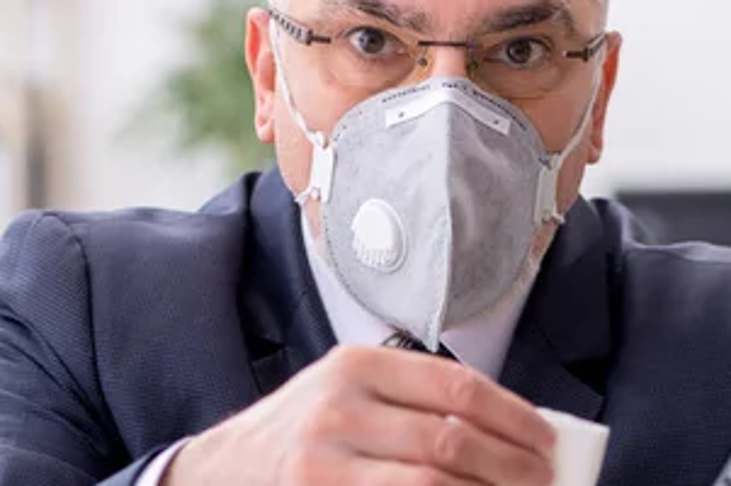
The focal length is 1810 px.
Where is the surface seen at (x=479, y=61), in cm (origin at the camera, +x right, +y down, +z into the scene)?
(8, -13, 130)

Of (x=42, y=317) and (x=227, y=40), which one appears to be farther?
(x=227, y=40)

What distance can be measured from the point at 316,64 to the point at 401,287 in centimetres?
20

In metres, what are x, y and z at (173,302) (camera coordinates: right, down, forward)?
(-0.15, 0.05, 1.41)

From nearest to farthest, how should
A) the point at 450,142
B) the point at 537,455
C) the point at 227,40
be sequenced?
1. the point at 537,455
2. the point at 450,142
3. the point at 227,40

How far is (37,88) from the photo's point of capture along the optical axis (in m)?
4.27

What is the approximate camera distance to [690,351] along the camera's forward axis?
1.42m

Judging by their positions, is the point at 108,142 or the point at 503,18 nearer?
the point at 503,18

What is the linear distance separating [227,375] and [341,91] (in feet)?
0.76

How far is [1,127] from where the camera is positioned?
4.03 meters

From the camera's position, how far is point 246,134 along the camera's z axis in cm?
382

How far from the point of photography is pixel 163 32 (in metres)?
4.31

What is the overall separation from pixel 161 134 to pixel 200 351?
9.62 ft

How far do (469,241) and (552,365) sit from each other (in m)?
0.18

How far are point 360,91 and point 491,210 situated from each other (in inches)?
5.5

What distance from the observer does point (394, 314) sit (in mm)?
1293

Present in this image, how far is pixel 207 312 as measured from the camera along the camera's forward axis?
4.60 feet

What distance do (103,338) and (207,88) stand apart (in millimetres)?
2503

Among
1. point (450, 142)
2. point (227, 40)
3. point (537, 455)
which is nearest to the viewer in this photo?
point (537, 455)

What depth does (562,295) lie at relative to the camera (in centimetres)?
143

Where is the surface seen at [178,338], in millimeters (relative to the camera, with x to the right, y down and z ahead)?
(-143, 73, 1390)

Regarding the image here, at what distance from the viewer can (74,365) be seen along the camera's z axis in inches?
54.4
